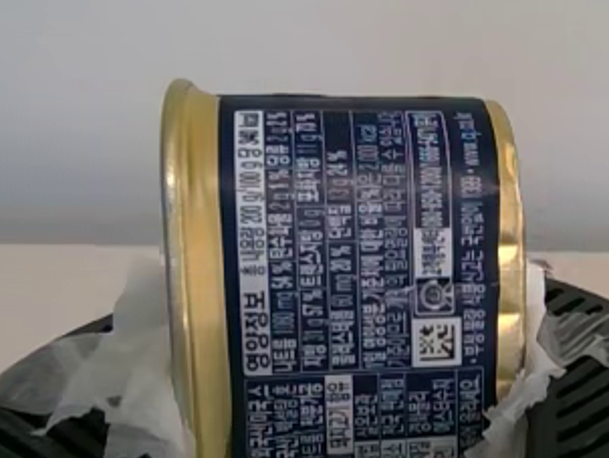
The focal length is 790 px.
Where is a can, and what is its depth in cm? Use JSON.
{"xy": [347, 301], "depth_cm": 10.1}
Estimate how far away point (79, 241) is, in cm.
41.2
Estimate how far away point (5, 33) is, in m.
0.339
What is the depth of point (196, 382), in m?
0.100
